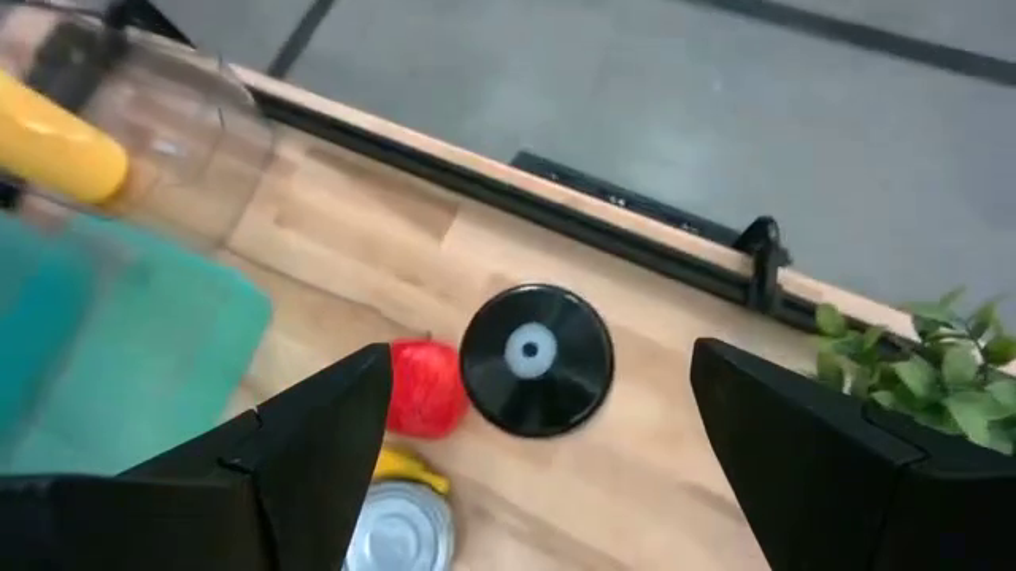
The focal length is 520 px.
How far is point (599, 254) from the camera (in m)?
0.44
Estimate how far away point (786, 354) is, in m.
0.40
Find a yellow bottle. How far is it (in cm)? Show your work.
Pixel: (57, 151)
Endpoints: (29, 180), (70, 113)
Span in the image = sqrt((70 - 29)^2 + (180 - 113)^2) = 79 px
Actual span ≈ 7.1 cm
Depth = focal length * actual span / span in the image = 520 * 7.1 / 79 = 46.7 cm
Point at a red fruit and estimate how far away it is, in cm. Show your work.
Pixel: (429, 405)
Endpoints: (425, 436), (431, 341)
Span in the image = sqrt((431 - 425)^2 + (436 - 341)^2) = 95 px
Actual span ≈ 6.7 cm
Depth = focal length * actual span / span in the image = 520 * 6.7 / 95 = 36.7 cm
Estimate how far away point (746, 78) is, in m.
1.43
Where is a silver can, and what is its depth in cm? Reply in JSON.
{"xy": [404, 536], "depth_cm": 37.4}
